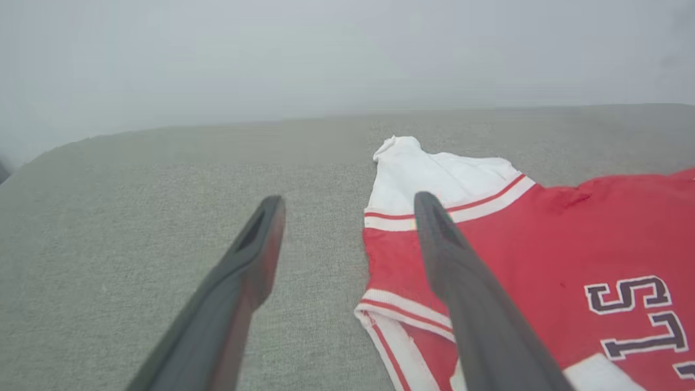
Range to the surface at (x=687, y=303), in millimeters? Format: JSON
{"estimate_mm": 218}
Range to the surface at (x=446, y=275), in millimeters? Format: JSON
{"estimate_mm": 78}
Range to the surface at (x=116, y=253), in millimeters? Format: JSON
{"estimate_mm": 269}
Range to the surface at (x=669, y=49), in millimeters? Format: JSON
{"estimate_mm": 623}
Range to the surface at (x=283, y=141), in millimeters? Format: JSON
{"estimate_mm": 396}
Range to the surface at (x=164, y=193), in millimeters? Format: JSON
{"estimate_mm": 324}
